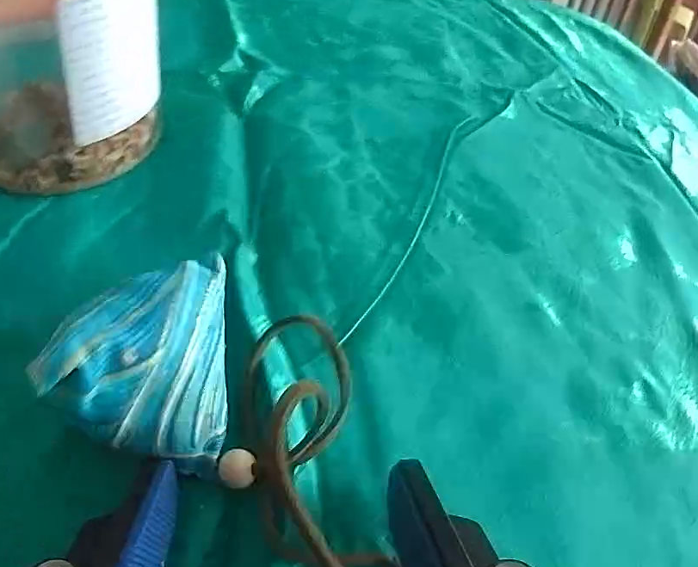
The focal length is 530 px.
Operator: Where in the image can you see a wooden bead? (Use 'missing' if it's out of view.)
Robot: (238, 471)
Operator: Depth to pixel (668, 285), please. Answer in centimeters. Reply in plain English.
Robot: Pixel (668, 285) is at a depth of 20 cm.
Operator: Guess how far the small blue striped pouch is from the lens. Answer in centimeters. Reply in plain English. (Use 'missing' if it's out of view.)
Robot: From the lens, the small blue striped pouch is about 10 cm away.
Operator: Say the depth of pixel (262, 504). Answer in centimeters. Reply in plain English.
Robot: Looking through the camera, pixel (262, 504) is about 12 cm away.
